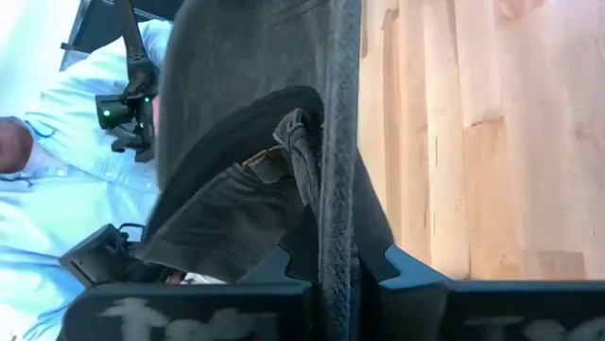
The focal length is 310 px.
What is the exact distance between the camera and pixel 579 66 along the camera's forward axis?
9.64 inches

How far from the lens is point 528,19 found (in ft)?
0.942

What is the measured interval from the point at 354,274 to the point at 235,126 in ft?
0.411

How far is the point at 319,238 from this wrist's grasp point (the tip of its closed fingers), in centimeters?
3.9

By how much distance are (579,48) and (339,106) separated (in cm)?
29.1

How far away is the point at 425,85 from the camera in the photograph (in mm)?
389

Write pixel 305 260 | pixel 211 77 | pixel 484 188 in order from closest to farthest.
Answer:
pixel 305 260 → pixel 211 77 → pixel 484 188

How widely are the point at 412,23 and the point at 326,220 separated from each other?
1.475ft

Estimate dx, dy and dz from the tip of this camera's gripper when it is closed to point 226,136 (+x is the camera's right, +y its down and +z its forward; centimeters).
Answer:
(-5.3, -3.7, 6.5)

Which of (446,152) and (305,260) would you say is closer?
(305,260)

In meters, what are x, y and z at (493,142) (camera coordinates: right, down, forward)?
(0.187, -0.027, 0.298)

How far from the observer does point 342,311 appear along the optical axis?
0.201 feet

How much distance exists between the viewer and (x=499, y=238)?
0.277m

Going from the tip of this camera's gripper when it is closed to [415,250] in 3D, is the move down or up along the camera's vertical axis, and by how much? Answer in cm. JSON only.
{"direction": "down", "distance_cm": 7.5}

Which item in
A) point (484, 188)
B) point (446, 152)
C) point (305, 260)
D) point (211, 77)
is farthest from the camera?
point (446, 152)

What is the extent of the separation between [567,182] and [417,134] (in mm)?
171

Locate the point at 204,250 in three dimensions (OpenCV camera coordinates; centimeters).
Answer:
(-6.0, 5.0, 19.1)

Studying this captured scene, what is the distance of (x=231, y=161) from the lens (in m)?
0.176

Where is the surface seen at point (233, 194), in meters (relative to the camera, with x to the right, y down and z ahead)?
(-0.040, 0.014, 0.180)

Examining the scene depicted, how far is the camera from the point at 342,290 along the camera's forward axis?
0.062 metres

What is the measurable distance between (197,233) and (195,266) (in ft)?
0.070

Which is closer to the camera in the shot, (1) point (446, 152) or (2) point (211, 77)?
(2) point (211, 77)

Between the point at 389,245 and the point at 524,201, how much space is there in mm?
255

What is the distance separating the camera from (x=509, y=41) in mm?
299

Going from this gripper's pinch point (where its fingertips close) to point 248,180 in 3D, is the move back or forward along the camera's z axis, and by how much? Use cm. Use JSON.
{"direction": "forward", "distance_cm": 6.5}

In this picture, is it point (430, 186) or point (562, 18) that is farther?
point (430, 186)

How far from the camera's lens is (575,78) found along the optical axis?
0.806 feet
